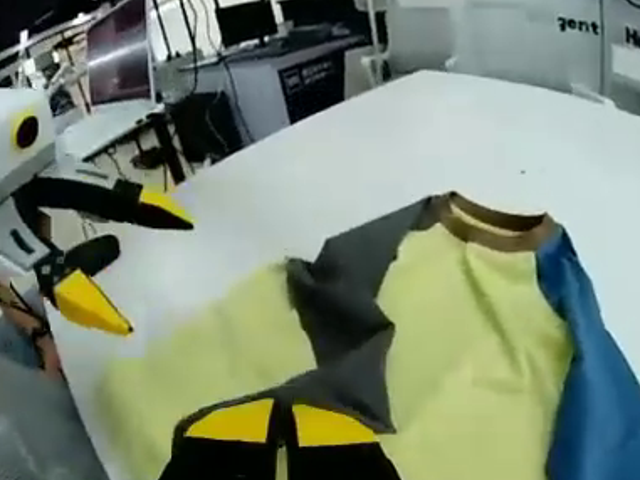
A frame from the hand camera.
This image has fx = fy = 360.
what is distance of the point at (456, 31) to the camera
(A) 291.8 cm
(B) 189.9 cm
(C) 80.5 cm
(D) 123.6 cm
(B) 189.9 cm
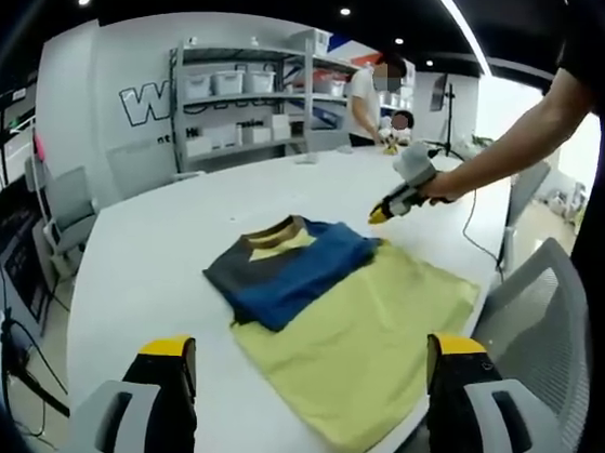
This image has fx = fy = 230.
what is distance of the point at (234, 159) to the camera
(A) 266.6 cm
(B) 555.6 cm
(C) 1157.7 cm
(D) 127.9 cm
(A) 266.6 cm
